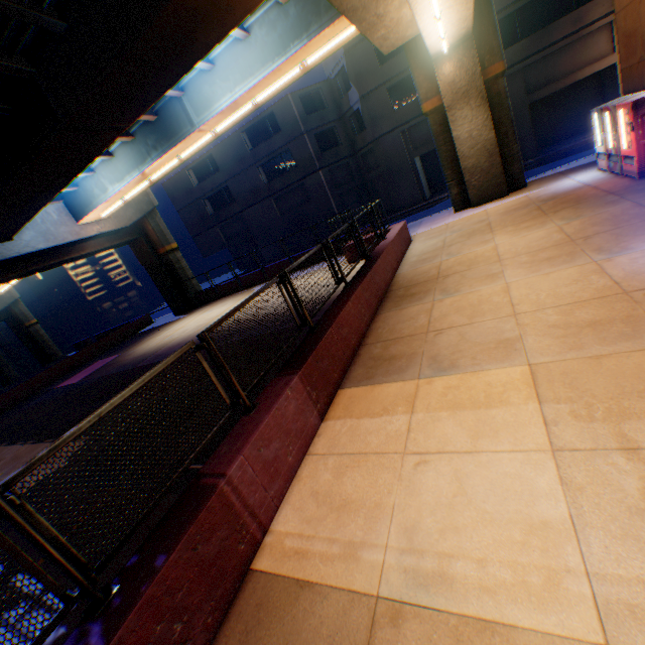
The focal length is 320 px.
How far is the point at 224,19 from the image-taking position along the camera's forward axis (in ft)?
24.8

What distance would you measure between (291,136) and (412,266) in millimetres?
21983

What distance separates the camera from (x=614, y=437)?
306 cm

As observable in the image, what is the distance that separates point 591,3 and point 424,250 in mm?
19823

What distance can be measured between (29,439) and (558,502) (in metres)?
15.6

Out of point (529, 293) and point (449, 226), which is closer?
point (529, 293)

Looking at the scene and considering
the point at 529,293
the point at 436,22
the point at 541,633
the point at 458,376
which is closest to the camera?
the point at 541,633

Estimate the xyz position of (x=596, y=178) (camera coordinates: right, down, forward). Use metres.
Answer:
(9.20, -4.83, 10.84)

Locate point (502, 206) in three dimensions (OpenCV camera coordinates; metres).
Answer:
(7.22, -4.67, 12.95)

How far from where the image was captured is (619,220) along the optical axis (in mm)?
7242

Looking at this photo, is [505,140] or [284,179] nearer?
[505,140]

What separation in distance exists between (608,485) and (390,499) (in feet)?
6.29

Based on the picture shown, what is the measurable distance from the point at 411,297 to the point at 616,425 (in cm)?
546

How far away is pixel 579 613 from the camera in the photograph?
214 centimetres

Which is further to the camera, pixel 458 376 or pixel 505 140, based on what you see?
pixel 505 140

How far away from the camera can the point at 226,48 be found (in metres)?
11.4

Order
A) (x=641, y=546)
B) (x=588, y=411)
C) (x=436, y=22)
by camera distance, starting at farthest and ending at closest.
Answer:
1. (x=436, y=22)
2. (x=588, y=411)
3. (x=641, y=546)

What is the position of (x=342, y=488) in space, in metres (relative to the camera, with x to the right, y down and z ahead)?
(0.24, 1.99, 3.87)

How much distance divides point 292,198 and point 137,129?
55.1 ft

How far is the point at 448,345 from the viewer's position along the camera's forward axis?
18.5 ft

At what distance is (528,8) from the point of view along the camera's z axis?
19.4 meters

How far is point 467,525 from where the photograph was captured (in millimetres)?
2916

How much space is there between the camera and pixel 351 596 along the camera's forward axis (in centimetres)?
280
